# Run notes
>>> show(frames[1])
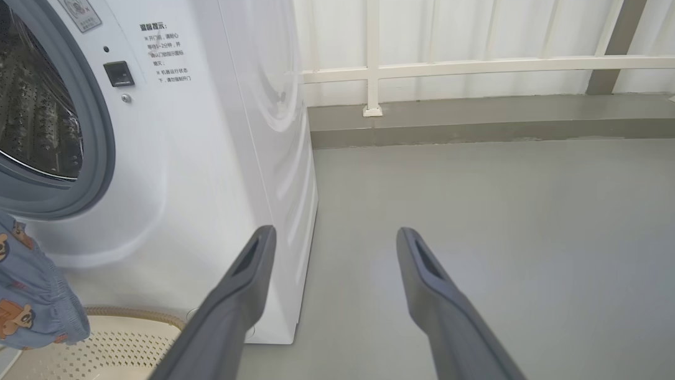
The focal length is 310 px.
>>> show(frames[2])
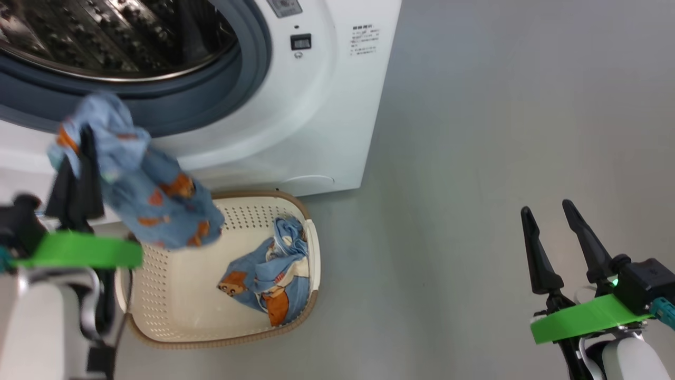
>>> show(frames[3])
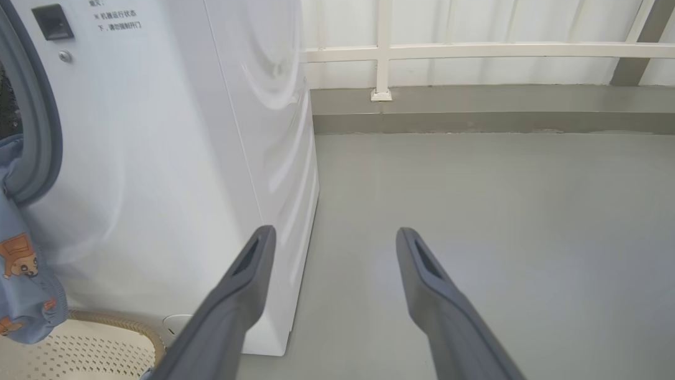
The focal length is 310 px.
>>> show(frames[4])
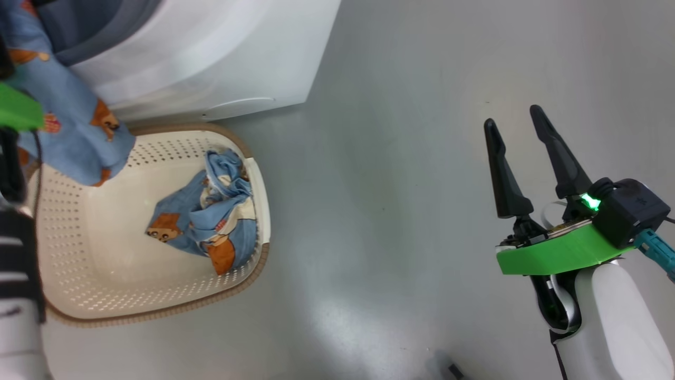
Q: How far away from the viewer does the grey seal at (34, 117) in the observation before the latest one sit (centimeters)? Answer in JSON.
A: {"value_cm": 23.3}
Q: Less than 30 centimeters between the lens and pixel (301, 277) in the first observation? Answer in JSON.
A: {"value": false}
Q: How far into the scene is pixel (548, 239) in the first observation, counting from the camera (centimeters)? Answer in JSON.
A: {"value_cm": 67.9}
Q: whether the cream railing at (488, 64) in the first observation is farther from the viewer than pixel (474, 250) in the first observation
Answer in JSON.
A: {"value": true}
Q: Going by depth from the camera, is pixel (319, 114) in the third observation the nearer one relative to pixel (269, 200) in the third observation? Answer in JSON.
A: {"value": false}
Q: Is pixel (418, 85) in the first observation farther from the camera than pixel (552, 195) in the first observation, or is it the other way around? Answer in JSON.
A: {"value": "pixel (418, 85) in the first observation"}
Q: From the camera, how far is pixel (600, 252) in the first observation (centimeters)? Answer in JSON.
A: {"value_cm": 64.0}
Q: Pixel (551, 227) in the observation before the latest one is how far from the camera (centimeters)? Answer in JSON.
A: {"value_cm": 64.4}
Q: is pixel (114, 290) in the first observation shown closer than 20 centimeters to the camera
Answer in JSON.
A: {"value": false}
